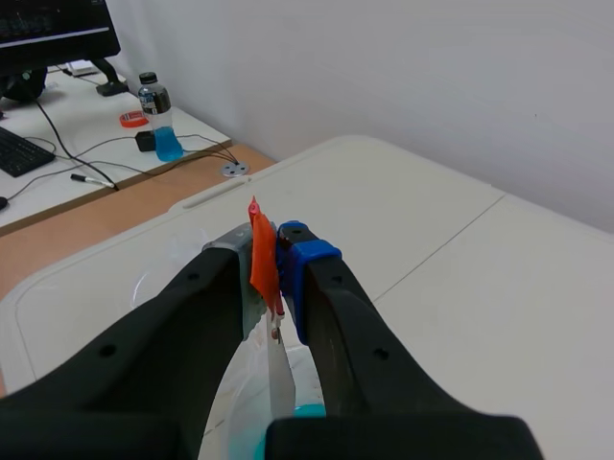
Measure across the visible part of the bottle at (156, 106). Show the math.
Actual span ≈ 22.0 cm
Endpoints: (146, 73), (173, 159)
Apparent span = √((173 - 146)² + (159 - 73)²) = 90 px
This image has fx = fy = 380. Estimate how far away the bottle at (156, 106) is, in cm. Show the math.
Depth = focal length × actual span / apparent span = 380 × 22.0 / 90 = 92.9 cm
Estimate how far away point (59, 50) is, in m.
1.117
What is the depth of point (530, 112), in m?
0.488
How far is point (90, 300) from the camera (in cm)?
36.9
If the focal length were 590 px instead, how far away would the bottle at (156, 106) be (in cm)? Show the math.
Depth = focal length × actual span / apparent span = 590 × 22.0 / 90 = 144.2 cm
